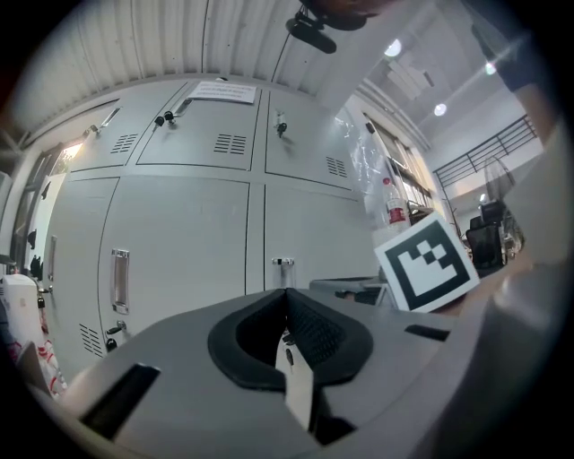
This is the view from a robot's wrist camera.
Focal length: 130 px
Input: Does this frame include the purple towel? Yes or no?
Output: no
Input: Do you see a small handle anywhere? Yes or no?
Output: yes
